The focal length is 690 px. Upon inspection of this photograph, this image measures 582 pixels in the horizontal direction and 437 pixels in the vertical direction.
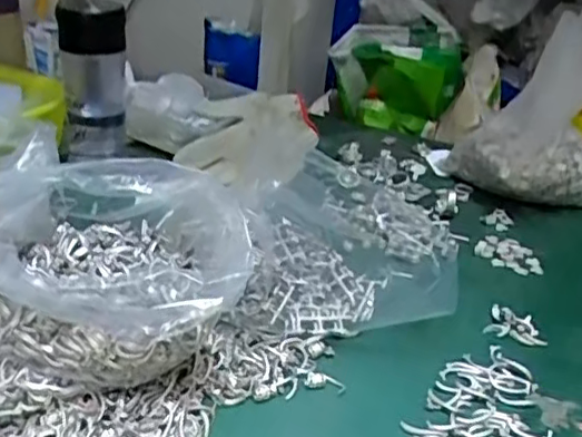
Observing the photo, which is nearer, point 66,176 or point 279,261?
point 66,176

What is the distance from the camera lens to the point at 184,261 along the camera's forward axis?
1.549 feet

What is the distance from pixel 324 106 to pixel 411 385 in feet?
4.46

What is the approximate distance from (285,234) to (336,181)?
225 millimetres

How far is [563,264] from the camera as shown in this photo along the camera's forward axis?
26.72 inches

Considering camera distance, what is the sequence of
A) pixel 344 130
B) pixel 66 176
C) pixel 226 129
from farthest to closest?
pixel 344 130 → pixel 226 129 → pixel 66 176

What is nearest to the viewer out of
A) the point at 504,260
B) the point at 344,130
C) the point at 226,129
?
the point at 504,260

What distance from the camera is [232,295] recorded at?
0.42m

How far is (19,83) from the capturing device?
2.621 feet

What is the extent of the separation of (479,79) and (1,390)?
4.480ft

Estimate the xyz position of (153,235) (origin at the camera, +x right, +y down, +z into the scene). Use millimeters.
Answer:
(-93, 12, 469)

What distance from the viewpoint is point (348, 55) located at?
1.68 m

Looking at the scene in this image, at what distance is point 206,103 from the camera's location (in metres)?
0.86

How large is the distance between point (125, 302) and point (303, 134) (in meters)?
0.44

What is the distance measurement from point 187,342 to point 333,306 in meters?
0.15

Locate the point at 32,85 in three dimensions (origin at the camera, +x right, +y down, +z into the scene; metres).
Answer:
(-0.294, -0.152, 0.794)

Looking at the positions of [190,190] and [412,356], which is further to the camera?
[412,356]

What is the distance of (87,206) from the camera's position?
1.549 feet

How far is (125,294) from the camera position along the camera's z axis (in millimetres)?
424

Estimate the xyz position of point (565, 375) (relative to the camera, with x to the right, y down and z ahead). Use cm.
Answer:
(20.9, 11.9, 52.5)

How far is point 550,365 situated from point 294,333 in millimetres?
200

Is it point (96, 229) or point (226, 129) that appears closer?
point (96, 229)

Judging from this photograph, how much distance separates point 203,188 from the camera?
0.44 metres
